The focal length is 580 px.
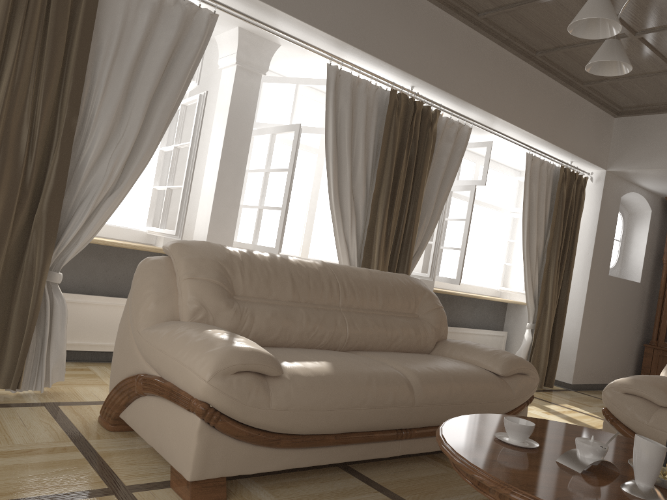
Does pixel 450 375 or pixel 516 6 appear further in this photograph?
pixel 516 6

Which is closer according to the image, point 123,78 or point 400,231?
point 123,78

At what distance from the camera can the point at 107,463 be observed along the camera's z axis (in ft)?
7.26

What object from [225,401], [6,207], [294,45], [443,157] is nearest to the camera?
[225,401]

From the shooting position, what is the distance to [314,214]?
4933mm

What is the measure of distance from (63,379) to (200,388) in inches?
56.2

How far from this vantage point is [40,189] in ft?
9.36

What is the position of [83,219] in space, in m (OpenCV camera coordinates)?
(-1.28, -0.15, 2.95)

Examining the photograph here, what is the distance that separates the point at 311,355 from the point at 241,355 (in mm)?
559

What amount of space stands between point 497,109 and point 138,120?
9.71 feet

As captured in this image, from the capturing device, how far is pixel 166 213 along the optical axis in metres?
3.75

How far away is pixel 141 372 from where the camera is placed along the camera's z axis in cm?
240

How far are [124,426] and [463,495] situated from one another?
1521mm

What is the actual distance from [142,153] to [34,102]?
574 mm

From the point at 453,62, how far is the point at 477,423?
3026mm

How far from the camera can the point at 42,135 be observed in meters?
2.77

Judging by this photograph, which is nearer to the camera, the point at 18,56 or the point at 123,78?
the point at 18,56

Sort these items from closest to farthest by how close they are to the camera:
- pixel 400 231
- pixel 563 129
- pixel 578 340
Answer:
pixel 400 231 → pixel 563 129 → pixel 578 340

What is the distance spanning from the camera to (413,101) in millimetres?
4229

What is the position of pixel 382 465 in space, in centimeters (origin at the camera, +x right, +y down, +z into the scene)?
(23, 101, 270)

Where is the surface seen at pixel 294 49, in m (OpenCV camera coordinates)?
(-0.27, -1.38, 3.98)

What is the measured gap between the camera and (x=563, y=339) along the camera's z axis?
608 cm

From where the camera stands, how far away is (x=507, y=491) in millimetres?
1548
